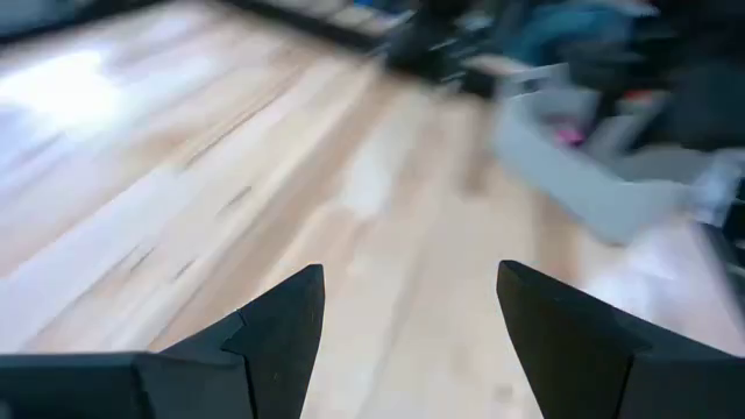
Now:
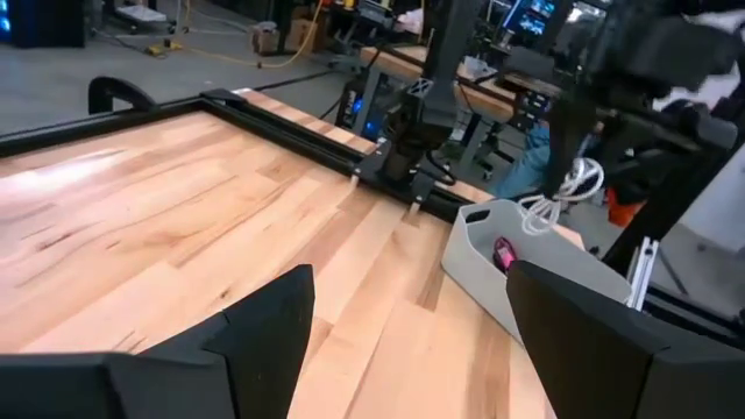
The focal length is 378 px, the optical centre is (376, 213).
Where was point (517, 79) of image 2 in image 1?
moved
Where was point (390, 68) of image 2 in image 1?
out of view
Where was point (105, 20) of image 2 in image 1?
out of view
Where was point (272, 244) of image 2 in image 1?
[291, 138]
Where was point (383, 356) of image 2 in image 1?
[428, 253]
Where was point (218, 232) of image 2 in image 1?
[227, 127]
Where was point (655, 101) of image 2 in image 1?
out of view
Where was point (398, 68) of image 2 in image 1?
out of view
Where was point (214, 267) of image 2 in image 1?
[227, 165]
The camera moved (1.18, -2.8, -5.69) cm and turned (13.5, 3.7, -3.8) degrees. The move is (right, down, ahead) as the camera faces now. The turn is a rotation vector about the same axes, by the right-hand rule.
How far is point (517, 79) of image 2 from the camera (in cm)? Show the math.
Same point in image 1: it moved, so can't triangulate
Estimated depth ≈ 29.7 cm
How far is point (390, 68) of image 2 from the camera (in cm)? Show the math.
Same point in image 1: out of view, so can't triangulate
Estimated depth ≈ 179.9 cm
